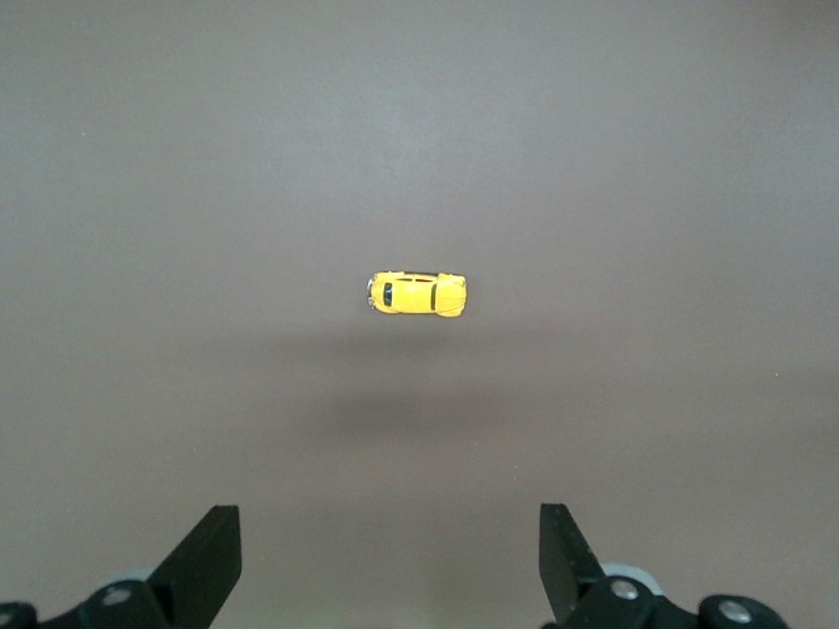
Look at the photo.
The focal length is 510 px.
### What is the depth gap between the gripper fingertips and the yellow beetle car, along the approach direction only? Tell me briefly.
15.6 in more.

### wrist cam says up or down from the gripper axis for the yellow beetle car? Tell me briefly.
Up, in the image.

